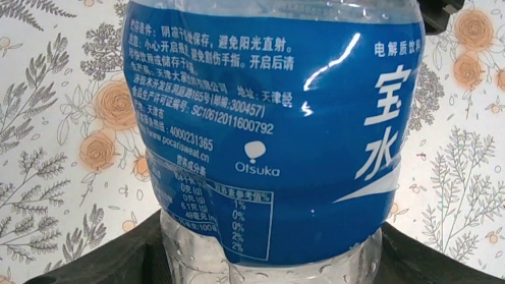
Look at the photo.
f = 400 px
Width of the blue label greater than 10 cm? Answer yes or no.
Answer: no
